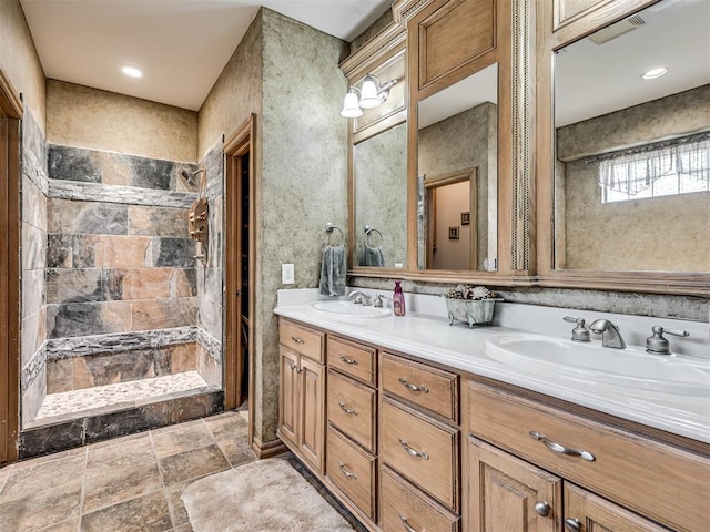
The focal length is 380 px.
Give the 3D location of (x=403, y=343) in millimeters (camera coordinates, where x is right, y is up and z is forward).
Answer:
(169, -270, 1327)

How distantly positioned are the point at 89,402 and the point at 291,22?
3120mm

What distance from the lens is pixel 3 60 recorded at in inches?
77.9

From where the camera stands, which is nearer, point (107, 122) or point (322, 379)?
point (322, 379)

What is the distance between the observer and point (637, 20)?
3.97ft

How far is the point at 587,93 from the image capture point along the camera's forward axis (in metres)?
1.34

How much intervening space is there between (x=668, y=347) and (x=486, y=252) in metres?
0.69

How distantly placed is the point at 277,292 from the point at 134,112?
264 cm

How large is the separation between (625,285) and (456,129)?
0.97m

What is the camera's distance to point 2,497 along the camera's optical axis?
193 centimetres

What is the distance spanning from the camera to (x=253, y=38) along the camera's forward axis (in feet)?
7.82

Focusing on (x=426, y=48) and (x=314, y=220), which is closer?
(x=426, y=48)

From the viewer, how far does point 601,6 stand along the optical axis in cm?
128

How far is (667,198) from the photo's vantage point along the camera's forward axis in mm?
1162

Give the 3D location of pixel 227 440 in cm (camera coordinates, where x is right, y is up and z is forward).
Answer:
(-85, -116, 252)

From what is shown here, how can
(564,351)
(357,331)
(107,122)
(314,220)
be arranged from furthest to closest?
(107,122) → (314,220) → (357,331) → (564,351)

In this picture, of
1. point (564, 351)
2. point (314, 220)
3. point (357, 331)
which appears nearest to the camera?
point (564, 351)

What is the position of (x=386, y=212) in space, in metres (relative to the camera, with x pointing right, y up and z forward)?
(0.19, 0.32, 2.27)

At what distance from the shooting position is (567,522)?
2.86 feet

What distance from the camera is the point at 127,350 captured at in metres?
3.53

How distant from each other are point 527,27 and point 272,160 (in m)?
1.43

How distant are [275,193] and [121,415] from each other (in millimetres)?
1869
